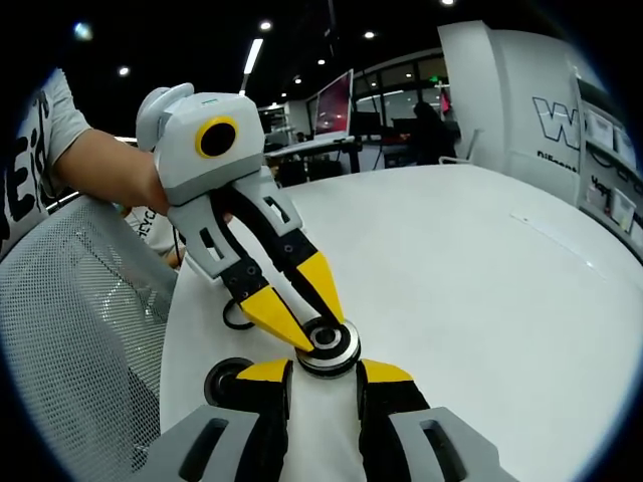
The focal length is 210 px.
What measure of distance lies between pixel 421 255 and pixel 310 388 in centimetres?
18.4

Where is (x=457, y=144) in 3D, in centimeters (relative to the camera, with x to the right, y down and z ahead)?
(147.6, -124.2, 175.4)

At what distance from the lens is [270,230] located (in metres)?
0.139

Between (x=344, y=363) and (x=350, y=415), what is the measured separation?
3.4cm

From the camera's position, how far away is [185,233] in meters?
0.116

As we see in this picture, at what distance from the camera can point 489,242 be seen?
0.231 metres

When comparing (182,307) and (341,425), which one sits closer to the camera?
(341,425)

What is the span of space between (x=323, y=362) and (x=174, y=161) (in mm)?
144

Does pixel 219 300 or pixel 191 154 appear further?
pixel 219 300

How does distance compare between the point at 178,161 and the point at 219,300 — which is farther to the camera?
the point at 219,300

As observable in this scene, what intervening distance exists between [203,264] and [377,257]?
17.8cm

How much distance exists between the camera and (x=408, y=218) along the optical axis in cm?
31.6

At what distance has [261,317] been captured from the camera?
0.112m

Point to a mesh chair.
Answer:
(75, 331)

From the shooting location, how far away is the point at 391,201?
1.290ft

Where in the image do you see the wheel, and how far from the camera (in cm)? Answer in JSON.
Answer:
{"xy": [330, 346], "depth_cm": 12.2}

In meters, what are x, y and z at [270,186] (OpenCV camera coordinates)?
(-0.040, -0.053, 0.151)

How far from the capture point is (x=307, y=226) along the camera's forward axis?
326mm

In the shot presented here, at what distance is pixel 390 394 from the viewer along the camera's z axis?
0.067m
